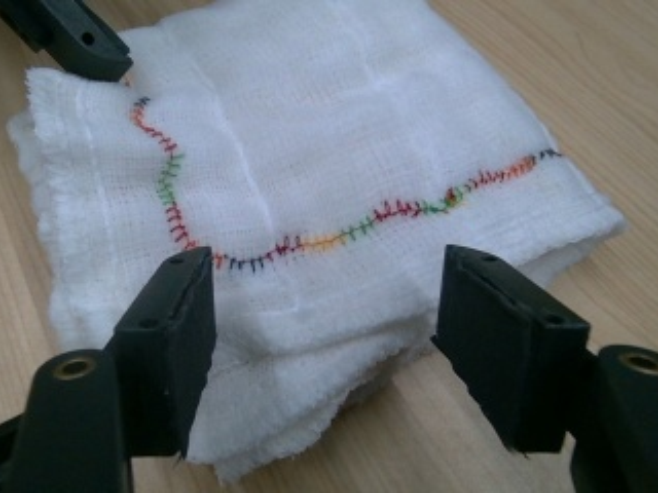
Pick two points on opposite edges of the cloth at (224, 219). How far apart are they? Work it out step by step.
True size ≈ 14.8 cm
Edge pixels: (59, 333), (473, 49)
Apparent size = √((473 - 59)² + (333 - 49)²) = 502 px
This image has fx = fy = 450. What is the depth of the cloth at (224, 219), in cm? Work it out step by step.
Distance = focal length × true size / apparent size = 450 × 14.8 / 502 = 13.3 cm
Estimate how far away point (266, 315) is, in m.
0.109
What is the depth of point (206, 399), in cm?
10.6
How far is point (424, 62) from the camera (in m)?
0.138
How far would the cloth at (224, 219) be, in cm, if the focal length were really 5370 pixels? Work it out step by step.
Distance = focal length × true size / apparent size = 5370 × 14.8 / 502 = 158.3 cm
